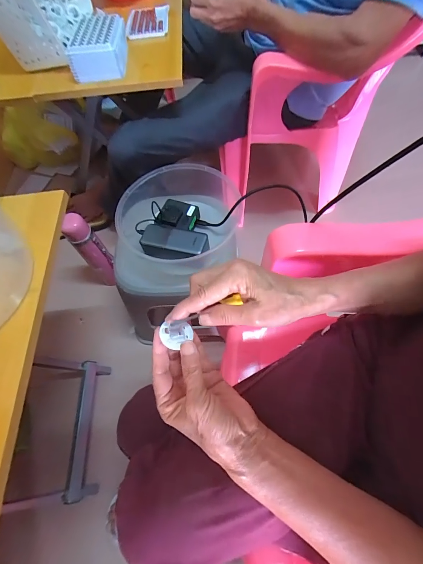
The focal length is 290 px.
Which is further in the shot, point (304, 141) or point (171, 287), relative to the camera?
point (304, 141)

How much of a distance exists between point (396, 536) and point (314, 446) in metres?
0.09

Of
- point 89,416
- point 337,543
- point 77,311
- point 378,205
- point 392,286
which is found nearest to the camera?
point 337,543

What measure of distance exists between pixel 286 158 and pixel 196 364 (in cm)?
88.2

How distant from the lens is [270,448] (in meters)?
0.26

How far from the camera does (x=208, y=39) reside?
2.615ft

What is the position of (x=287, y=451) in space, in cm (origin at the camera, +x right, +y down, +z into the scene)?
(6.8, 15.0, 26.1)

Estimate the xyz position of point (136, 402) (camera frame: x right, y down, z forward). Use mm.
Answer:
(-98, 156, 381)

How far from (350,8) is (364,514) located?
0.76m

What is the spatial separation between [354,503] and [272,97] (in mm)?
686

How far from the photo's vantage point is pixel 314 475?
0.25m

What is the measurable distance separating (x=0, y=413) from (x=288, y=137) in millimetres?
804

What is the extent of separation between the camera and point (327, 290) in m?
0.27

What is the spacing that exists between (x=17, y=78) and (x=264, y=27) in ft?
1.73

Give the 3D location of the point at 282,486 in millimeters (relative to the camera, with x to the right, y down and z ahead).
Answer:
(58, 166, 239)

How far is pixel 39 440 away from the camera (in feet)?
2.42

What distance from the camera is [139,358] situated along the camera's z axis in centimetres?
85.5

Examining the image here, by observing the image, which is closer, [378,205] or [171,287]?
[171,287]

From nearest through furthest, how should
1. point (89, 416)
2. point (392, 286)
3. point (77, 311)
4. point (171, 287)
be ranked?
1. point (392, 286)
2. point (171, 287)
3. point (89, 416)
4. point (77, 311)

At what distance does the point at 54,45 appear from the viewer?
1.830 ft

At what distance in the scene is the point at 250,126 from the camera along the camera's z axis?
0.69 meters

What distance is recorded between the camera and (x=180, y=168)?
598 millimetres

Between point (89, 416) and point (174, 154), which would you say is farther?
point (89, 416)
